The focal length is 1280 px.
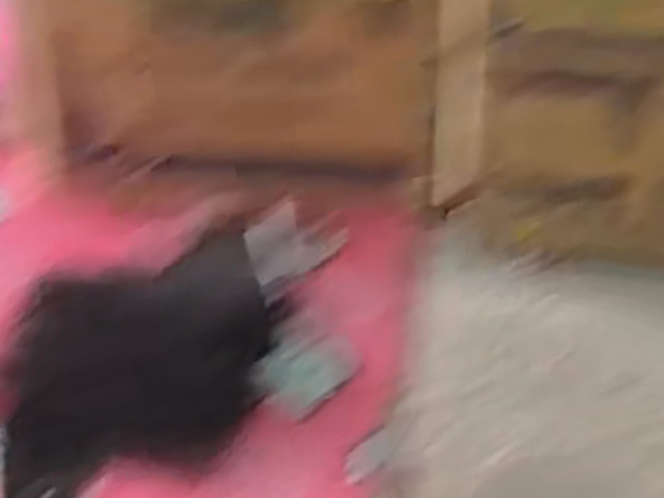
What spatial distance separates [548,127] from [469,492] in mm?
765

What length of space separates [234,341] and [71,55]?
261 millimetres

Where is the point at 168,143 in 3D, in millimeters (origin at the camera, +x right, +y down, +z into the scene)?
(-124, -80, 986)

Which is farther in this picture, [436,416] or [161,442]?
[436,416]

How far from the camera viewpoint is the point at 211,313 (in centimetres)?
84.6

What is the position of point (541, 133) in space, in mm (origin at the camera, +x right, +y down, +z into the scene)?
(381, -209, 2326)

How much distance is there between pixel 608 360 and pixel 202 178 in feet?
3.928

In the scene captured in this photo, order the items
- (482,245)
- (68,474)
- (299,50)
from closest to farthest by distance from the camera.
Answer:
(68,474)
(299,50)
(482,245)

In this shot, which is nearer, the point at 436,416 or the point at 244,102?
the point at 244,102

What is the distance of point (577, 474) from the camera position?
6.106 ft

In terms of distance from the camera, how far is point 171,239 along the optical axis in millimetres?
950

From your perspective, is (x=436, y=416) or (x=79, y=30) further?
(x=436, y=416)

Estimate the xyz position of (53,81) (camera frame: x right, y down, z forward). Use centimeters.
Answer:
(-20.7, -12.4, 96.7)

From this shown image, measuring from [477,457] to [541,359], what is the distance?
0.712ft

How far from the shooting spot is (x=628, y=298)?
215.3 centimetres

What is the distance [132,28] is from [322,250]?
0.692ft

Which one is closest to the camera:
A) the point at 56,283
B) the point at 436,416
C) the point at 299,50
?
the point at 56,283

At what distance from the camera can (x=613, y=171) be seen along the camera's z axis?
2329mm

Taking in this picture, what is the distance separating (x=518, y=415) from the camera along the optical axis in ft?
6.676

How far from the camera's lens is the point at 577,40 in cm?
220.4

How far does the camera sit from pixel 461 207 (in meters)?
2.464

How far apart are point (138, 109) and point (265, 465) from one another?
321mm

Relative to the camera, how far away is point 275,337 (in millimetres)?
855
